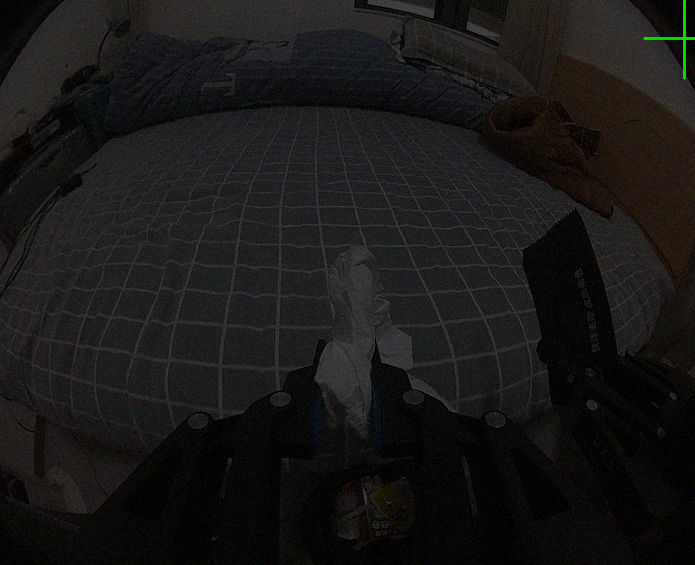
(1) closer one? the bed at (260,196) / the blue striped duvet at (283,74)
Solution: the bed
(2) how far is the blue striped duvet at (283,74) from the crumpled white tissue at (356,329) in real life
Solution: 35.4 in
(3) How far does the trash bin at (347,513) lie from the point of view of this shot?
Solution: 16.3 in
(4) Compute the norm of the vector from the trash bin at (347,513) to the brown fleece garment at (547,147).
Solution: 40.5 in
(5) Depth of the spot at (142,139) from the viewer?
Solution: 22.4 in
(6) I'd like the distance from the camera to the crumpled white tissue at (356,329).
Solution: 3.9 in
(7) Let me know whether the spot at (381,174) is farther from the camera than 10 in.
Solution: yes
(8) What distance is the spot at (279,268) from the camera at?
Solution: 10.6 in
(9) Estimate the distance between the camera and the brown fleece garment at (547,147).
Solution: 19.9 in
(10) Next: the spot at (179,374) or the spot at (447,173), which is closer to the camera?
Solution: the spot at (179,374)
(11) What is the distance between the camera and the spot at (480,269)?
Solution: 11.5 in
